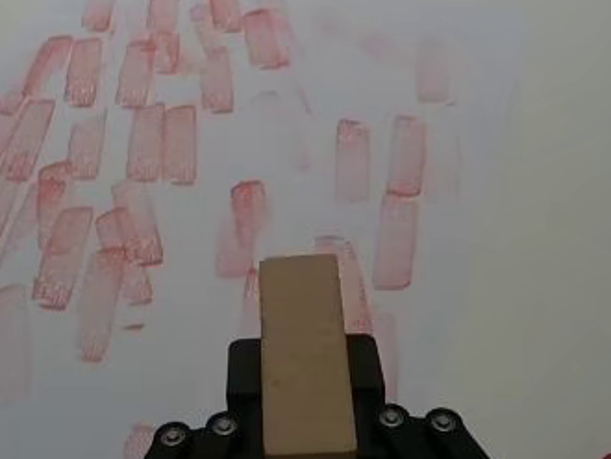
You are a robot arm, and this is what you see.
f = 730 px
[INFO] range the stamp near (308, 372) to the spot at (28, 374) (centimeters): 10.7
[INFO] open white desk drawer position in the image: no open white desk drawer in view
